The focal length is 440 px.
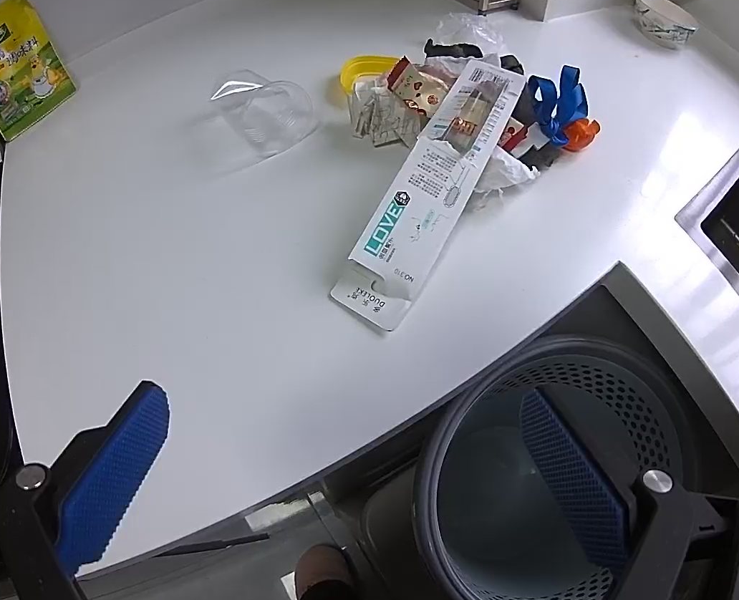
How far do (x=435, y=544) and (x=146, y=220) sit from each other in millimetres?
354

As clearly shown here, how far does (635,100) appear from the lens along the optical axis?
423 millimetres

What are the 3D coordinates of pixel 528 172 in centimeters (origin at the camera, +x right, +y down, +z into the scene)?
(12.6, -9.8, 31.8)

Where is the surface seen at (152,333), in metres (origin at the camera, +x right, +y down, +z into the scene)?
(-0.158, 0.027, 0.293)

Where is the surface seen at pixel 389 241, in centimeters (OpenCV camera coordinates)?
(1.4, -3.9, 29.6)

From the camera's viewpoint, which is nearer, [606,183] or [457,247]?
[457,247]

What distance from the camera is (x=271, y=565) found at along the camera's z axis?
0.89 m

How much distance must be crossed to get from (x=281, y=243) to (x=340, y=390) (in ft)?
0.41

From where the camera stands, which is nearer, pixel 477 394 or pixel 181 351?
pixel 181 351

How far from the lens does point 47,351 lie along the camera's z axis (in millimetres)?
282

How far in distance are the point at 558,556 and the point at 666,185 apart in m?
0.42

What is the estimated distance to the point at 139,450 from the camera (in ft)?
0.30

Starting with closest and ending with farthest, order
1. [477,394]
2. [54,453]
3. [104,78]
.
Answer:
[54,453] < [477,394] < [104,78]

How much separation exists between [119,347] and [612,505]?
1.044ft

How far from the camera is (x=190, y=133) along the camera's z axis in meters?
0.39

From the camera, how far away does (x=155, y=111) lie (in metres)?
0.41

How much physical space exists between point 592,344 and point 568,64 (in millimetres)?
351

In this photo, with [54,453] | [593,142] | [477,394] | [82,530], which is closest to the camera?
[82,530]

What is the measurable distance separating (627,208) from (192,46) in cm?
55.5

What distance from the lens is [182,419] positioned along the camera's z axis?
26.4cm

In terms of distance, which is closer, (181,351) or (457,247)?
(181,351)

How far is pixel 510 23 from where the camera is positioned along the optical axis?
19.60 inches

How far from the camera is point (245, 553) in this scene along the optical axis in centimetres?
90.2
